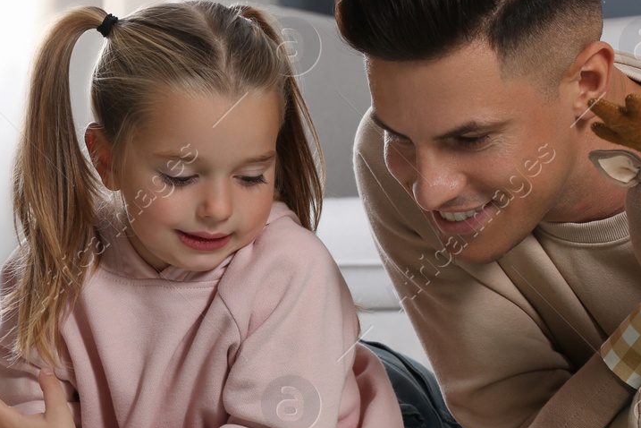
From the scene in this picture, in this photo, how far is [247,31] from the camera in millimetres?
1431

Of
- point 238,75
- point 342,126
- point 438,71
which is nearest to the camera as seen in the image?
point 438,71

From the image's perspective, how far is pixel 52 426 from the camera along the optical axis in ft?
4.09

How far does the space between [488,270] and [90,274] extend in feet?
1.43

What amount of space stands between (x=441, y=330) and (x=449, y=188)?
0.28m

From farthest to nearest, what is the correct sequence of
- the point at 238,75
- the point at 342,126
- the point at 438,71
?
the point at 342,126 → the point at 238,75 → the point at 438,71

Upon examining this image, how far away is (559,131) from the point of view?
1191 millimetres

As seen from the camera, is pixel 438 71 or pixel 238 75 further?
pixel 238 75

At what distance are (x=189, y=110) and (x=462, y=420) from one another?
17.7 inches

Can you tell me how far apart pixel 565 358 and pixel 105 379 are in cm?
50

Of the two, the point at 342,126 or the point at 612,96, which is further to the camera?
the point at 342,126

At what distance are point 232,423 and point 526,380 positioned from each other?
31cm

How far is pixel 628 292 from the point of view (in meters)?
1.27

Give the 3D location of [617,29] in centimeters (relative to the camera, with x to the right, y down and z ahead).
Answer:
(80, -50, 335)

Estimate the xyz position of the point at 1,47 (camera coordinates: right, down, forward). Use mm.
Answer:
(-731, -385, 3045)

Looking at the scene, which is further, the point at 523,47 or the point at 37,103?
the point at 37,103

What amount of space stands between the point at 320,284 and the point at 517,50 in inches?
14.4

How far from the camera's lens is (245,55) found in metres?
1.40

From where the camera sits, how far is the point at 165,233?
136cm

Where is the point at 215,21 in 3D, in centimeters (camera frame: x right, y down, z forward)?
(-11, -21, 143)

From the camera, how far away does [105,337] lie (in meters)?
1.39

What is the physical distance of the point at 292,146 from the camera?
4.90 ft

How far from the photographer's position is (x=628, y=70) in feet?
4.33
